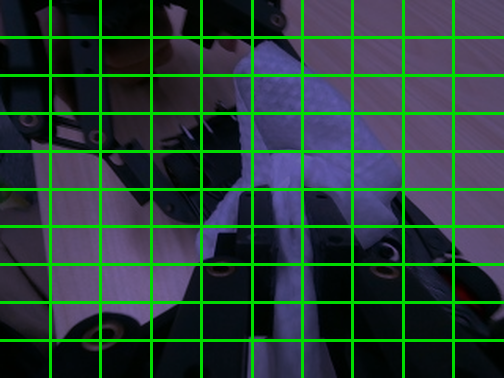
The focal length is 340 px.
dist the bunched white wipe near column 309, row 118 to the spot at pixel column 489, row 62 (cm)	16.6
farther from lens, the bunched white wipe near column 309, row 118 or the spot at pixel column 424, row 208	spot at pixel column 424, row 208
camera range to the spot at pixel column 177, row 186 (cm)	13.8
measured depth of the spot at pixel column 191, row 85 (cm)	21.5
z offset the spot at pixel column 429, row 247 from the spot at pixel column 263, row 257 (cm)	2.9
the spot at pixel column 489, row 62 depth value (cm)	20.2
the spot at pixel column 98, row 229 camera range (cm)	16.3
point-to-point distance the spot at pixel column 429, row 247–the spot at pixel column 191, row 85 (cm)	16.7
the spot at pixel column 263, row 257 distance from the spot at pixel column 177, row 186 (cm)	7.6
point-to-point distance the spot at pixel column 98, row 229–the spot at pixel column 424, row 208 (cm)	15.1
